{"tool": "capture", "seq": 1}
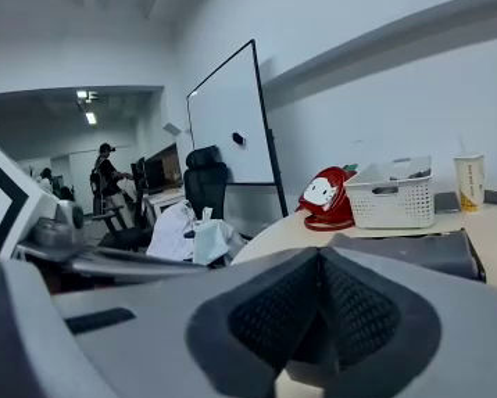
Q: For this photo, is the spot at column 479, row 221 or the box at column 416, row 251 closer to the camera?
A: box at column 416, row 251
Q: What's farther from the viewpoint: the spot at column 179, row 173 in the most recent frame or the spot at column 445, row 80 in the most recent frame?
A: spot at column 179, row 173 in the most recent frame
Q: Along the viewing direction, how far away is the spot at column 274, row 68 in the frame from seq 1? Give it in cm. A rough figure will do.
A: 115
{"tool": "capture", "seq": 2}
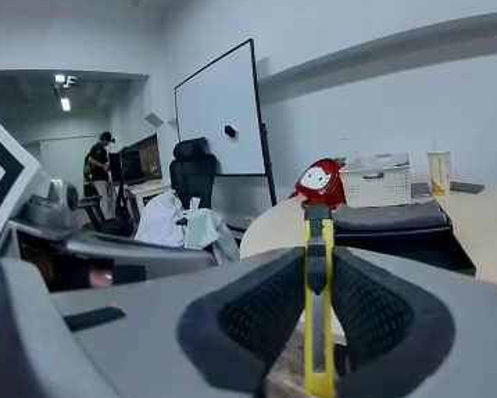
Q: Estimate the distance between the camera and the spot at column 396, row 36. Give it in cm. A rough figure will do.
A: 62
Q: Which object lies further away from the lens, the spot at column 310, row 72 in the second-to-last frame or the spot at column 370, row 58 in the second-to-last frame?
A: spot at column 310, row 72 in the second-to-last frame
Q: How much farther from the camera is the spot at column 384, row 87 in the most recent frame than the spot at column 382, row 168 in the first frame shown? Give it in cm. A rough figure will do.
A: 13
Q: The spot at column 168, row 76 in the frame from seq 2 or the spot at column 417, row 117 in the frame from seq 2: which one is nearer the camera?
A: spot at column 417, row 117 in the frame from seq 2
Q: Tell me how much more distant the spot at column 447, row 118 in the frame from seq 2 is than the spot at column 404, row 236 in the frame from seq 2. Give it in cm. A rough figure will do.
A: 32
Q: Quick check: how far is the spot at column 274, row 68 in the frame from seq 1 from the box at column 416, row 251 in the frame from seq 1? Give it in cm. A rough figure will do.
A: 128
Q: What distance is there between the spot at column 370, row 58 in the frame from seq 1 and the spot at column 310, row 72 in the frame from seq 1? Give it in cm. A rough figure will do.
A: 41
